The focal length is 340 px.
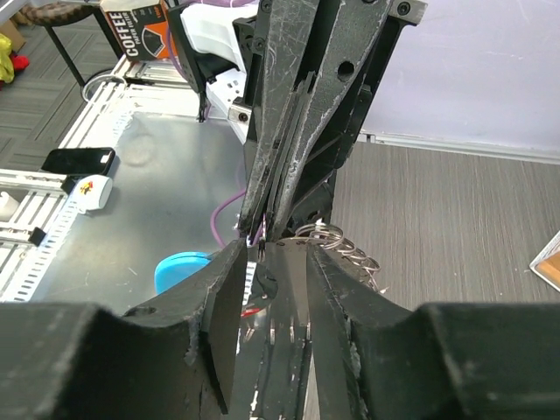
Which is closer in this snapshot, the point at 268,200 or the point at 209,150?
the point at 268,200

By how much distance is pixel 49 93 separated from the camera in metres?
2.064

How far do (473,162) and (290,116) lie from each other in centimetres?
65.6

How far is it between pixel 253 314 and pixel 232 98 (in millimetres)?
330

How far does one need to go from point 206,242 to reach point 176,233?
62mm

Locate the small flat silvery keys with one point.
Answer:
[345,254]

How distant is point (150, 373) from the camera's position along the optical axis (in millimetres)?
48

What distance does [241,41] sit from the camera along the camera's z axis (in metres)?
0.318

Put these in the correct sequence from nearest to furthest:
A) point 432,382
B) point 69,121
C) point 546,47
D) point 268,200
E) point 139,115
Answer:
point 432,382 < point 268,200 < point 546,47 < point 139,115 < point 69,121

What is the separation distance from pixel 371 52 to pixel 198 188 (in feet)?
1.809

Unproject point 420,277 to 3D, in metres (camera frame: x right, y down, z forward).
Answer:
(0.229, 0.112, 0.562)

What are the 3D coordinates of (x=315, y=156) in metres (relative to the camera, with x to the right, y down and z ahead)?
(0.017, -0.026, 0.170)

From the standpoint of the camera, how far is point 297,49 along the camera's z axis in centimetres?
15.1

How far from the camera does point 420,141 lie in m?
0.735

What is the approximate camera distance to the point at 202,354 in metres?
0.067

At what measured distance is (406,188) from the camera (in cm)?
65.5

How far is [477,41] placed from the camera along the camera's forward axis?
1.894 feet

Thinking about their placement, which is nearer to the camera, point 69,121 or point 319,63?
point 319,63
